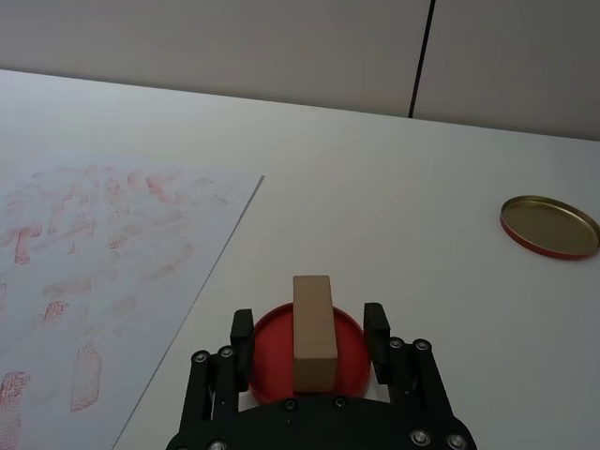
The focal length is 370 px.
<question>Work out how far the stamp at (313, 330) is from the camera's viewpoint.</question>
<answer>The camera is 15.7 centimeters from the stamp at (313, 330).</answer>
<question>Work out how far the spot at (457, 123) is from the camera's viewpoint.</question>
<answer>The camera is 39.7 centimeters from the spot at (457, 123).</answer>
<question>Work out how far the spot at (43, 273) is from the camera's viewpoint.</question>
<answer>The camera is 23.6 centimeters from the spot at (43, 273).</answer>
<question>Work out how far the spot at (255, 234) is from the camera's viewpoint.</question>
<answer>The camera is 26.5 centimeters from the spot at (255, 234).</answer>
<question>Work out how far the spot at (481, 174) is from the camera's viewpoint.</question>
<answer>The camera is 32.0 centimeters from the spot at (481, 174).</answer>
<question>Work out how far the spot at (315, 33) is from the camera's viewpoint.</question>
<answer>The camera is 37.7 centimeters from the spot at (315, 33).</answer>
